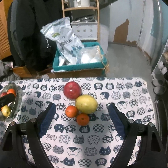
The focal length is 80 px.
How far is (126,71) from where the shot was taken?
92.8 centimetres

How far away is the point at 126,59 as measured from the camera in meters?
1.08

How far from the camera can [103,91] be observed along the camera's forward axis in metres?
0.33

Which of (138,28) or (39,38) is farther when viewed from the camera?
(138,28)

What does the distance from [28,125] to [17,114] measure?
0.36 metres

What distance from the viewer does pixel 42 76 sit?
712 millimetres

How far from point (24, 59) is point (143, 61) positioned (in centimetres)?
164.1

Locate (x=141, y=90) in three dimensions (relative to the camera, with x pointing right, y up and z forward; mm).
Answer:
(267, -31, 300)

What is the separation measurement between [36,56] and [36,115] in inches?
20.23

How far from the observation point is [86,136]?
24.1 cm

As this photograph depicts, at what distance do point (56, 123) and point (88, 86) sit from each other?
20.5 cm

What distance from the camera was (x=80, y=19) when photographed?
1.903ft

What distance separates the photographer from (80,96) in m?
0.28

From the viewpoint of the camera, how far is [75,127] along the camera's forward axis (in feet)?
0.86

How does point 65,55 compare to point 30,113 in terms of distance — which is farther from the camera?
point 65,55

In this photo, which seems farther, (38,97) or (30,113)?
(38,97)

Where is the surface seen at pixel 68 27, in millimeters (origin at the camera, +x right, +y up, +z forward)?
(-111, 414, 469)
